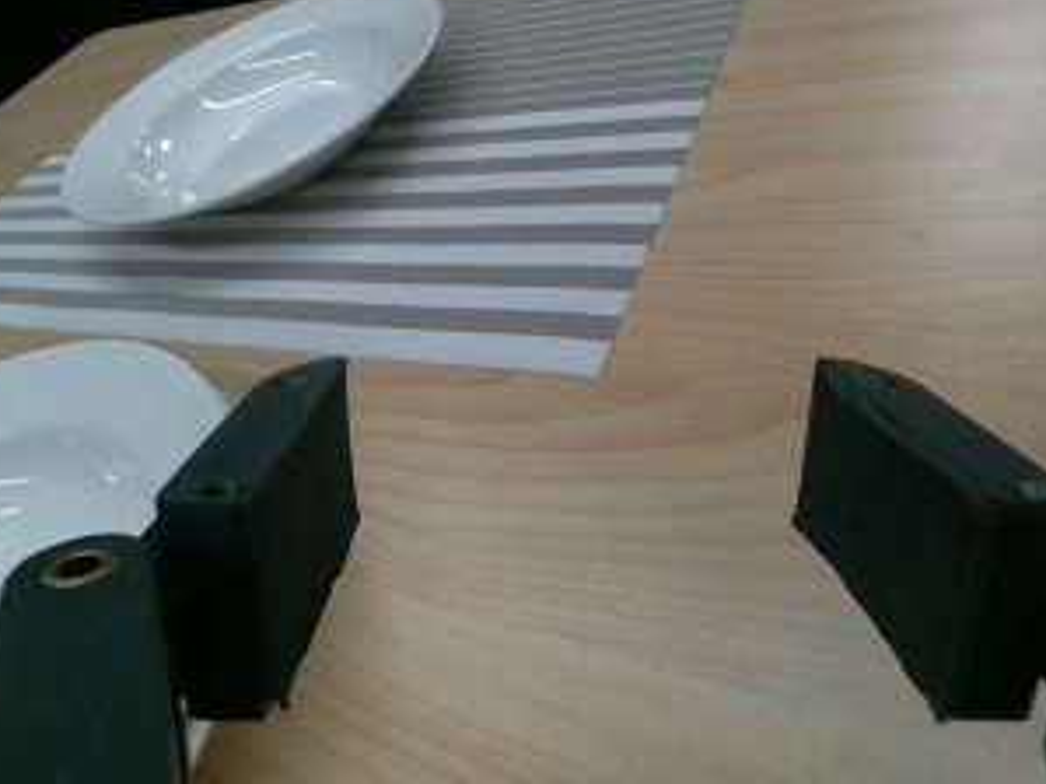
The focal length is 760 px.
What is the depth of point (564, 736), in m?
0.168
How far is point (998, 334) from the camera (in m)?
0.199
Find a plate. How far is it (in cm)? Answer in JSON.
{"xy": [257, 106], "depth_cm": 43.7}
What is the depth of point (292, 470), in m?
0.078
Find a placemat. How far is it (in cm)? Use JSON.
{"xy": [453, 250], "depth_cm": 29.9}
